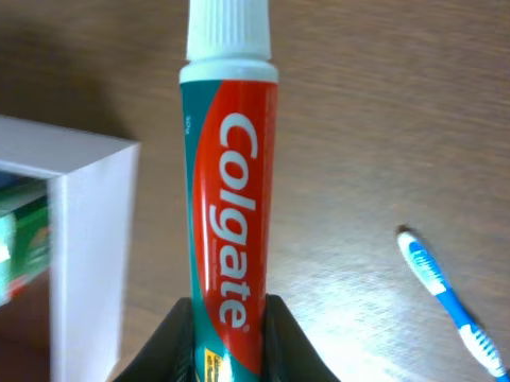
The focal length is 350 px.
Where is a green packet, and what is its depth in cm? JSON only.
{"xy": [2, 219], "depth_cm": 16.2}
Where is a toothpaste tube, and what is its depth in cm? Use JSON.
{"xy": [228, 75], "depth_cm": 6.2}
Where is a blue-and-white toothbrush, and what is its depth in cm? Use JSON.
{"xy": [418, 256], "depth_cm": 22.5}
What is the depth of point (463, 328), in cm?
23.4
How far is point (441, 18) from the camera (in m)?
0.189
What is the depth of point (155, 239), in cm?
25.3
